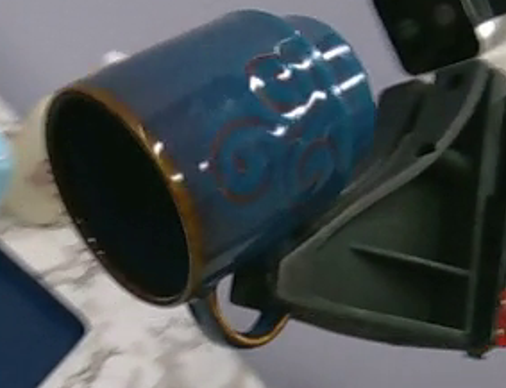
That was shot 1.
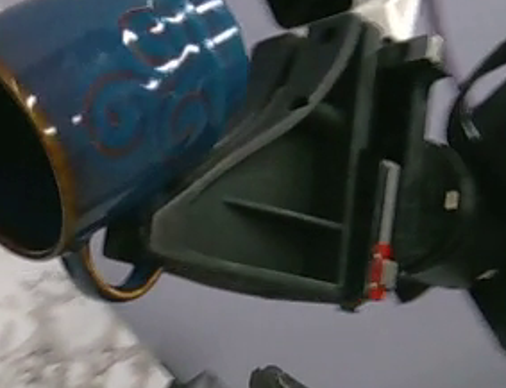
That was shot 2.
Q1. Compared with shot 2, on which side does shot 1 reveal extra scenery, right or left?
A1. Left

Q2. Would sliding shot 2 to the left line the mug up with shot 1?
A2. No

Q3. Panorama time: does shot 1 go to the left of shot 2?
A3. Yes

